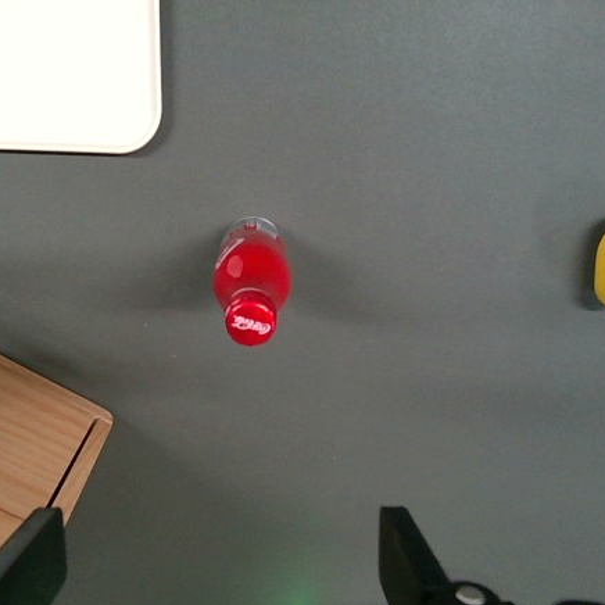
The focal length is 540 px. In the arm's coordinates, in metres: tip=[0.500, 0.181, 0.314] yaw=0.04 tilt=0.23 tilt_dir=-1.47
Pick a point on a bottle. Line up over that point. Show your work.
Bottle: at (253, 278)
Spot straight below the gripper: (227, 340)
Gap right in the image ≈ 0.014 m
Gap up in the image ≈ 0.023 m
Image right, in the arm's axes = (cos(yaw), sin(yaw)) = (cos(0.04), sin(0.04)) = (0.999, 0.040)
Image up, in the arm's axes = (-sin(yaw), cos(yaw)) = (-0.040, 0.999)
Move = gap right × image right + gap up × image up = 0.014 × (0.999, 0.040) + 0.023 × (-0.040, 0.999) = (0.013, 0.024) m
Goal = tip + move = (0.500, 0.181) + (0.013, 0.024) = (0.513, 0.205) m
Length of the move = √(0.013² + 0.024²) = 0.027 m
Lined up before the move (within 0.02 m)? 0.027 ≥ 0.02, so no
